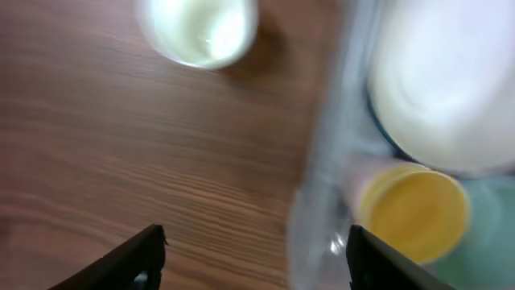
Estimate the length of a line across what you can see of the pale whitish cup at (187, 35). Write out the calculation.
Real size ~ 11.4 cm
Endpoints: (144, 35), (255, 35)
Size in the image = 255 - 144 = 111 px
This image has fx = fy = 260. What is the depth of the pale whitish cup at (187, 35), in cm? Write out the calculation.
Depth = focal length * real size / size in the image = 260 * 11.4 / 111 = 26.7 cm
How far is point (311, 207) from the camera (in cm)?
30.7
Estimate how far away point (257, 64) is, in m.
0.27
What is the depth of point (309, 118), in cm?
28.3
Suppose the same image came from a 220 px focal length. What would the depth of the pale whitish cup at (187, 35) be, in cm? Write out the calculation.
Depth = focal length * real size / size in the image = 220 * 11.4 / 111 = 22.6 cm
